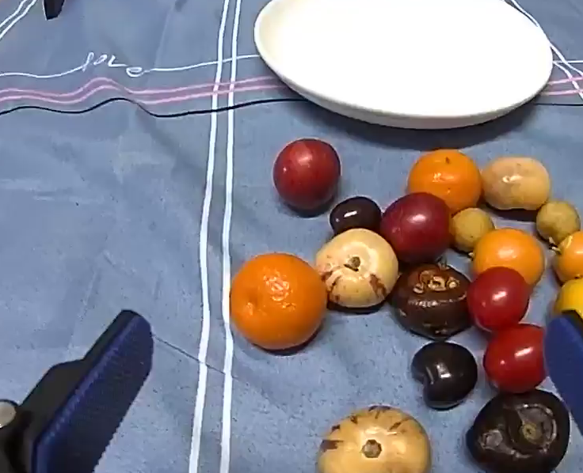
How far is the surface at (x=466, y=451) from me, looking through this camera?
Depth: 19.5cm.
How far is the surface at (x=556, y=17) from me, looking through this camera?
Depth: 42.8cm.
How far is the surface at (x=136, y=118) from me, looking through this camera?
Depth: 34.5cm.
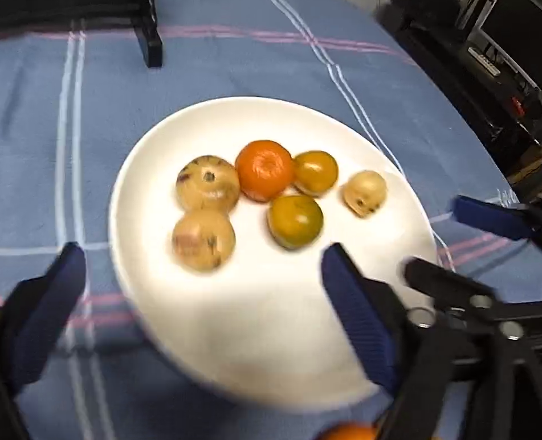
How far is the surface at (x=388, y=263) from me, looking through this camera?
Depth: 28.5cm.
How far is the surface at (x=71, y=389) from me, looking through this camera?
Depth: 16.7cm.
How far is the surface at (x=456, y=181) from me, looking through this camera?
Depth: 37.7cm.
